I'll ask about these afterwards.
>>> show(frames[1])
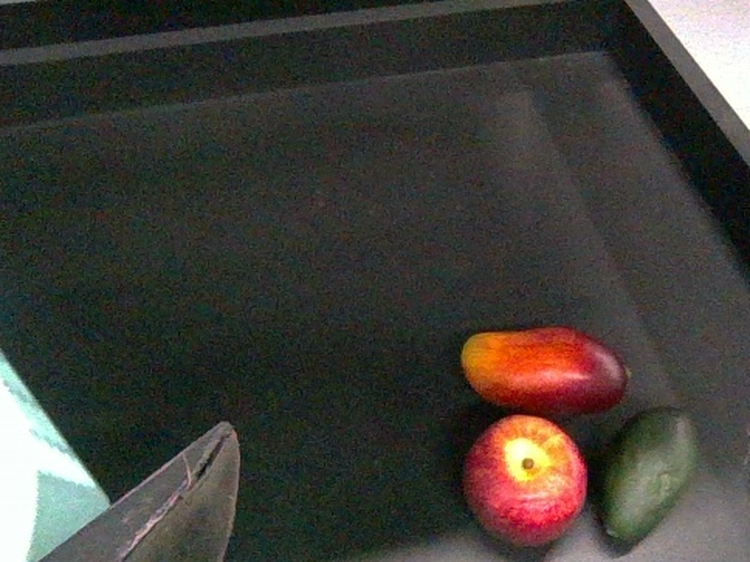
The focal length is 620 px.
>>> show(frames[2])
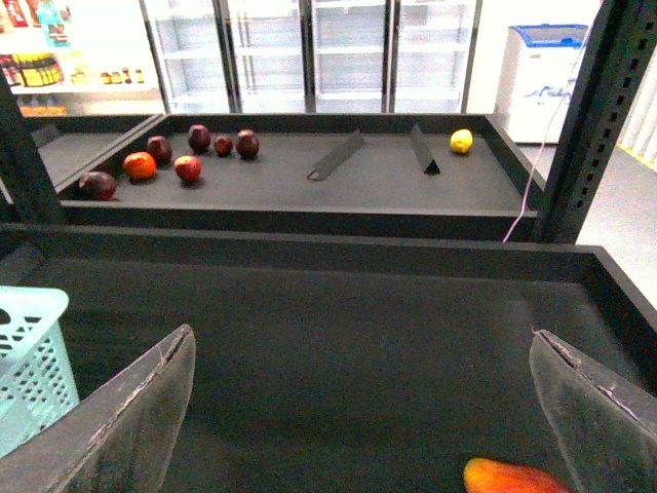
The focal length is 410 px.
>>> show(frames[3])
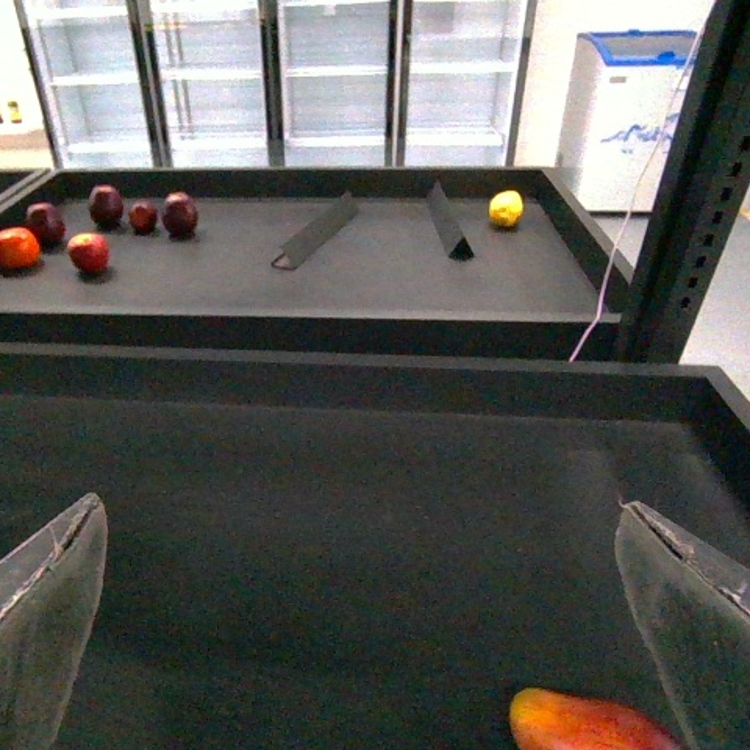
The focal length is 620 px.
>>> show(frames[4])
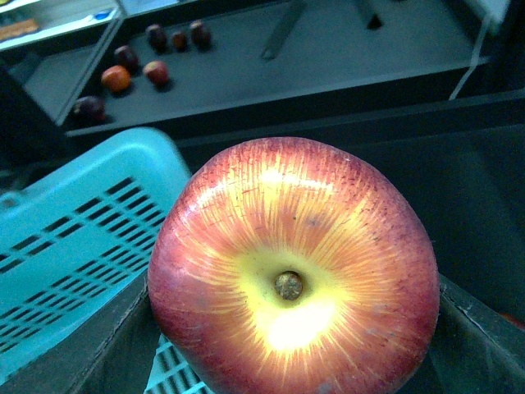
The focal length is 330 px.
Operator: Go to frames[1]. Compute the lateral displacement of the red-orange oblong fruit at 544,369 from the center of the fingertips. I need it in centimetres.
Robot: right: 6.8
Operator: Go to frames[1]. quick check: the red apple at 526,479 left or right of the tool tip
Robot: right
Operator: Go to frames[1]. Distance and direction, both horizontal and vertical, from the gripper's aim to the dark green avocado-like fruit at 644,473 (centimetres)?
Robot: right: 12.6, then down: 22.6
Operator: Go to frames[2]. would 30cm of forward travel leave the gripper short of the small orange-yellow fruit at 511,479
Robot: no
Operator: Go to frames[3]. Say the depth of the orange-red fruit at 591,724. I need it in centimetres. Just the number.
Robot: 42.9
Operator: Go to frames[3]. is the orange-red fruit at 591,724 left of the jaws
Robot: no
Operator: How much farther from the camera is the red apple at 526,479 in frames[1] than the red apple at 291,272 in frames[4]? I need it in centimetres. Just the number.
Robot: 31.1
